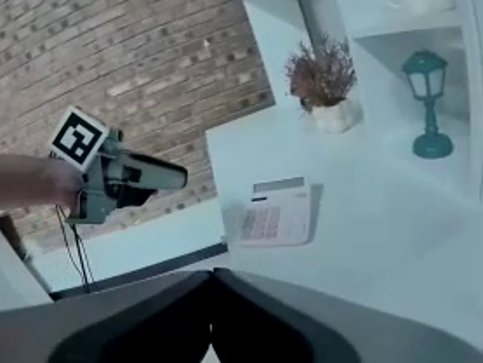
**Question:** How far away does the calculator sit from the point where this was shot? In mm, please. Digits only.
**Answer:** 426

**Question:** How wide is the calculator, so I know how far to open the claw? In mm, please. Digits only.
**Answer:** 108

